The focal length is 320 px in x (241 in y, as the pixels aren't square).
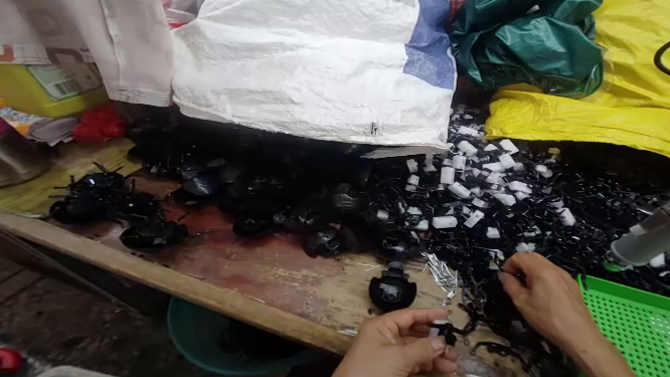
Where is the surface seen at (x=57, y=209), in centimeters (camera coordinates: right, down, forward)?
(-30.5, 2.4, 43.9)

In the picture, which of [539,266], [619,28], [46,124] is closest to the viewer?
[539,266]

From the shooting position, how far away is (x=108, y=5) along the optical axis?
0.337m

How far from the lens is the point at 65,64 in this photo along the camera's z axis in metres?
0.412

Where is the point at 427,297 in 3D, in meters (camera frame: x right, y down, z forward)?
(0.106, 0.156, 0.374)

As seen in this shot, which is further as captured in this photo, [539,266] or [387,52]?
[387,52]

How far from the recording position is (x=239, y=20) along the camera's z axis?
1.320 feet

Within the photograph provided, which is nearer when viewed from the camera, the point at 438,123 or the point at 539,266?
the point at 539,266

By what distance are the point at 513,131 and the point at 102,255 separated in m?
0.559

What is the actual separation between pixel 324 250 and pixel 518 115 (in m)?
0.395

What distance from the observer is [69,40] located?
1.307ft

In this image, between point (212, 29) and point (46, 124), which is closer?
point (212, 29)

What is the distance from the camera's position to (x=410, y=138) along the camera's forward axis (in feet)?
1.147

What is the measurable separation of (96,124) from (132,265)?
1.004 feet

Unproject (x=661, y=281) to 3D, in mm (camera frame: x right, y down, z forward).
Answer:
(396, 152, 356)

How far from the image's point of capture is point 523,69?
43.4 cm

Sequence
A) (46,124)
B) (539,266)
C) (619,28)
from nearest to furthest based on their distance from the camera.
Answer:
(539,266) < (619,28) < (46,124)

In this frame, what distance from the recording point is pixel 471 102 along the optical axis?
0.605 metres

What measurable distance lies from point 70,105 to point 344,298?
458mm

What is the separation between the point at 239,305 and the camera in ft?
1.254

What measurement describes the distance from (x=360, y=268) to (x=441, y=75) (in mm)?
357

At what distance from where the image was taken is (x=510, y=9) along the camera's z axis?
1.277 feet

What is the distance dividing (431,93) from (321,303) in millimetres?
350
